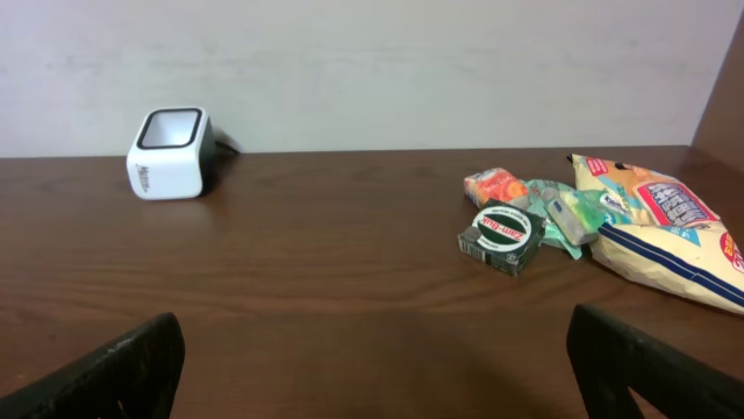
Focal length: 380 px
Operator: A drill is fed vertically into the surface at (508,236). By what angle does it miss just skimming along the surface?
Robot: approx. 70°
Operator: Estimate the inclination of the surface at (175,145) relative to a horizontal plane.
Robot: approx. 9°
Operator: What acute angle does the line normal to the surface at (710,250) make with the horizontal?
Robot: approx. 61°
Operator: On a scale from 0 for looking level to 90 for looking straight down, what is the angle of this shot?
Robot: approx. 32°
